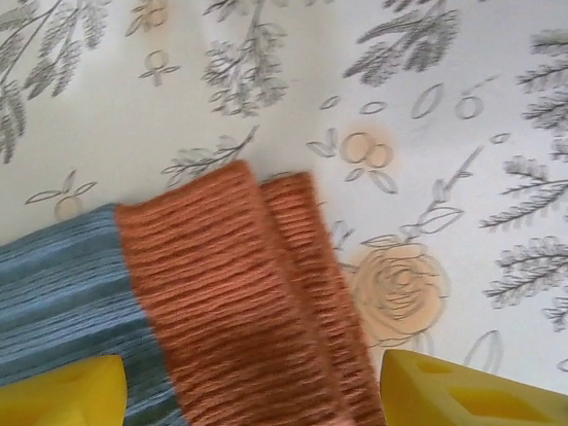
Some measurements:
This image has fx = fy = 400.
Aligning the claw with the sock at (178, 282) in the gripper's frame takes 0.018 m left and 0.013 m up.
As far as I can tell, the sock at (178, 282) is 0.104 m from the camera.
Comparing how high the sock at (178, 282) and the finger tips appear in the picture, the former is higher.
